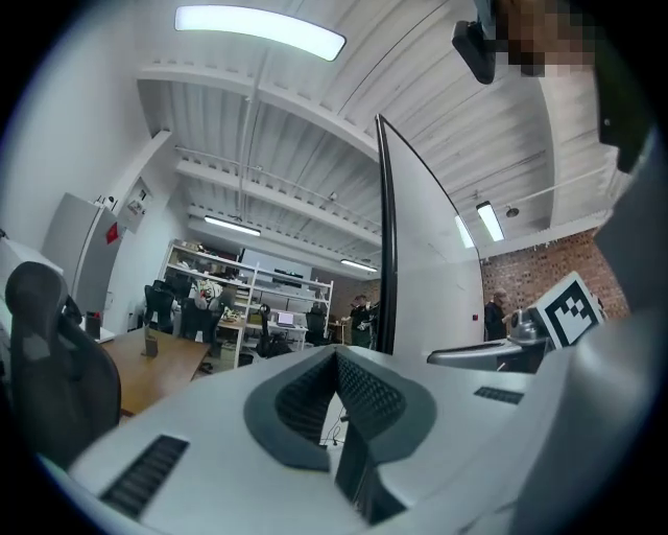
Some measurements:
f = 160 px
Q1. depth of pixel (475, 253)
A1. ~91 centimeters

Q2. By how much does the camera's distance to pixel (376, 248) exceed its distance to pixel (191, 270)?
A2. ~160 centimeters

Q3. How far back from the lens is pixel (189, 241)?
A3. ~295 centimeters

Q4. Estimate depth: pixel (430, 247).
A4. ~31 centimeters

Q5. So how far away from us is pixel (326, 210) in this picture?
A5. ~306 centimeters

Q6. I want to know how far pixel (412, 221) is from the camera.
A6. ~28 centimeters

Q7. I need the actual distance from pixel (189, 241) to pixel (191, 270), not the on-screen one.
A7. ~69 centimeters

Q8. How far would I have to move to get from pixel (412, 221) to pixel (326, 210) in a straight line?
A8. ~298 centimeters

